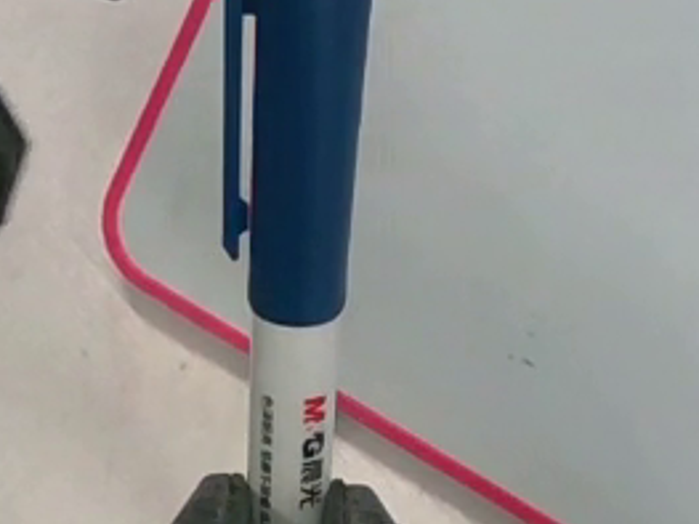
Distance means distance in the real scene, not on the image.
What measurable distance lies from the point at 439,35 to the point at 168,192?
0.10m

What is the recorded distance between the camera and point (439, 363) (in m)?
0.38

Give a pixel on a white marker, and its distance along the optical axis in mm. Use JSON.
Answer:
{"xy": [288, 392], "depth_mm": 129}

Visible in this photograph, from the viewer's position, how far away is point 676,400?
14.23 inches

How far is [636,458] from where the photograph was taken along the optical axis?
0.37 meters

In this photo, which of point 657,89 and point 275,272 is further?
point 657,89

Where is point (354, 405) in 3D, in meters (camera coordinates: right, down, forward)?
(0.002, 0.049, 0.386)

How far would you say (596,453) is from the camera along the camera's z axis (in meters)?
0.37

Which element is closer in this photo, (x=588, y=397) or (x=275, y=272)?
(x=275, y=272)

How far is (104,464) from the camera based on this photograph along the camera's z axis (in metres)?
0.40

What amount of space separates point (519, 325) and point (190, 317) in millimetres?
114

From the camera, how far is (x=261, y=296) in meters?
0.13

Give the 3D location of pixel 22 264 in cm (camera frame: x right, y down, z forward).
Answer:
(-12.1, 0.1, 42.4)

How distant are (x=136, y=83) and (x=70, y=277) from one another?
0.08 meters

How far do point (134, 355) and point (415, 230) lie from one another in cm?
11.7

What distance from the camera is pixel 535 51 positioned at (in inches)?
14.07

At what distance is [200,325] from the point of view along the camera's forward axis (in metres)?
0.40
